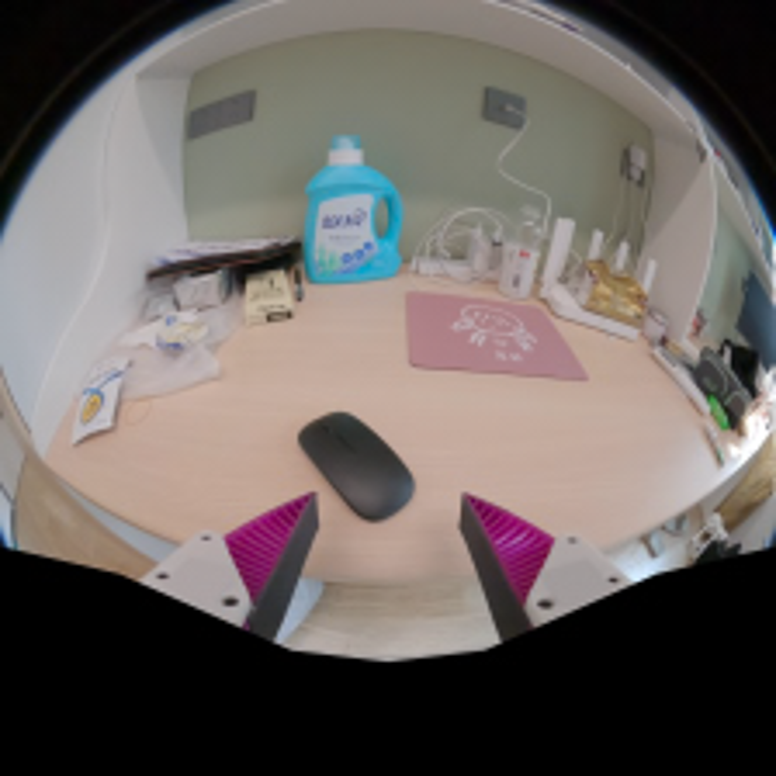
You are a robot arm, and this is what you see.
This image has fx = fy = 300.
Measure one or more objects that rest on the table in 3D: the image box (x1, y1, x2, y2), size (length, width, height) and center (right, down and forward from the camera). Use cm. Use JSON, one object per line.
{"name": "black computer mouse", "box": [298, 412, 416, 520], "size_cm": [10.1, 5.2, 2.3], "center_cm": [-2.6, 6.2, 23.9]}

